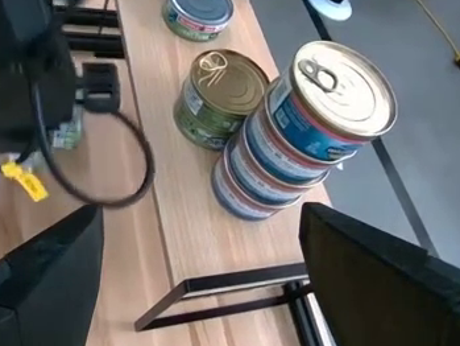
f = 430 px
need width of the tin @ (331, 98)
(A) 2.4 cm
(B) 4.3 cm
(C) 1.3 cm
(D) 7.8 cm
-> (D)
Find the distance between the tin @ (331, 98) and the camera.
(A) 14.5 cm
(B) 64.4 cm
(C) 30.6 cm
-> (C)
